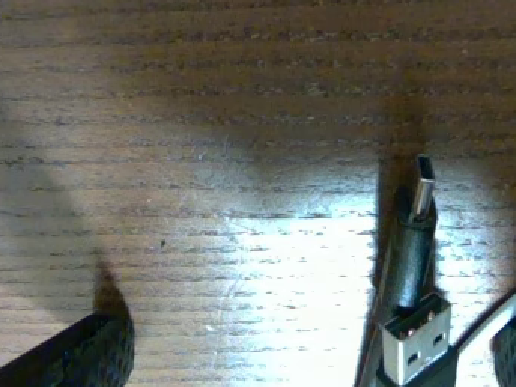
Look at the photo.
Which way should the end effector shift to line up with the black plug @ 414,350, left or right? Right
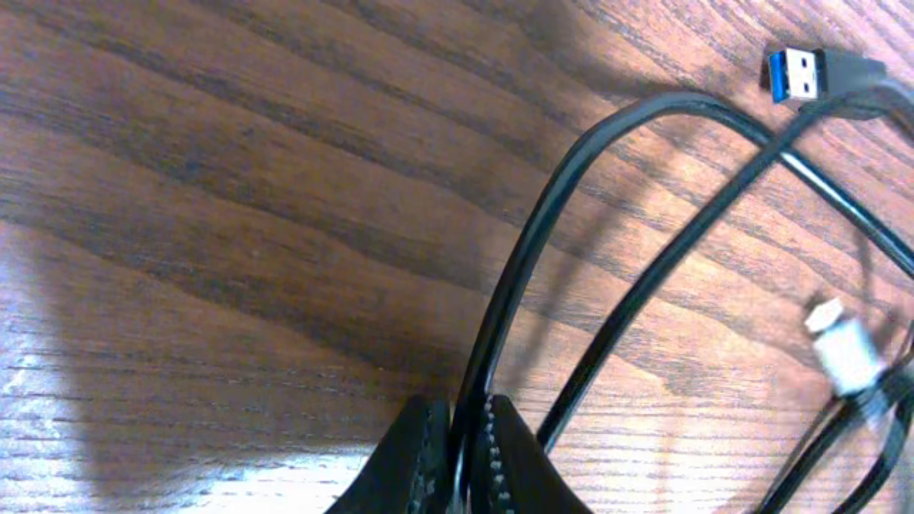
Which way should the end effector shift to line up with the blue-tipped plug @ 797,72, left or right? Right
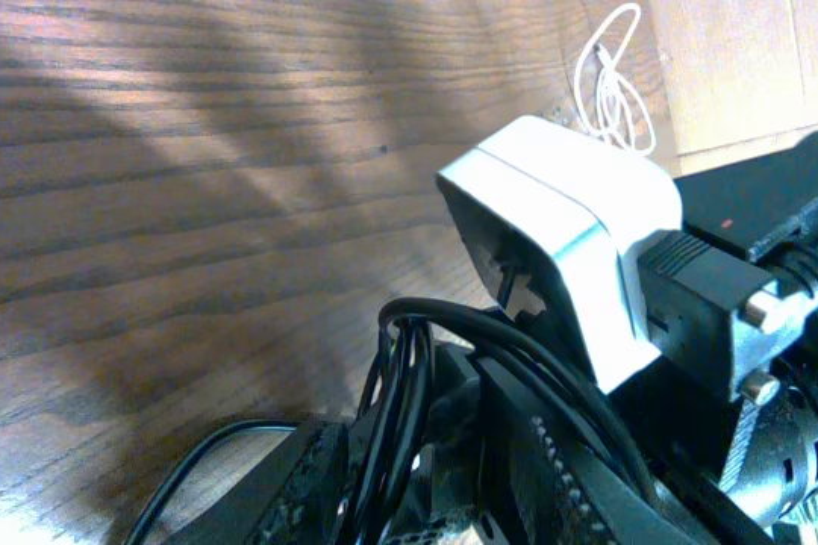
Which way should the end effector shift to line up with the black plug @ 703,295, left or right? Right
